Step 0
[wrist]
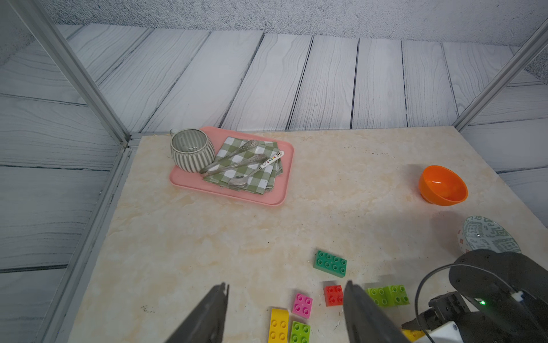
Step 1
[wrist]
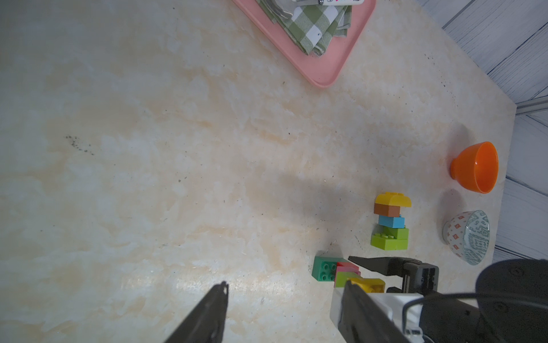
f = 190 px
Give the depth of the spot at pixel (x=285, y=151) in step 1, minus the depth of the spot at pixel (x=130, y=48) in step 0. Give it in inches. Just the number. -5.1
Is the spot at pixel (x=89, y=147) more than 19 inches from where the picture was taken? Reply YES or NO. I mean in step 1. NO
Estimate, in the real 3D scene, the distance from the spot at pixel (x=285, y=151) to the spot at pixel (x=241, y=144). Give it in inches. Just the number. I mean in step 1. 2.7
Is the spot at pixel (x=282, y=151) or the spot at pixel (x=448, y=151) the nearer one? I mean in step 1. spot at pixel (x=282, y=151)
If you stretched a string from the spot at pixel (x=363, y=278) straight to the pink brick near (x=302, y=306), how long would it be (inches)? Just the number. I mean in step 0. 5.7
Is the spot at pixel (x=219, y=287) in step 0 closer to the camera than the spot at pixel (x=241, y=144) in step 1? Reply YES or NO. YES
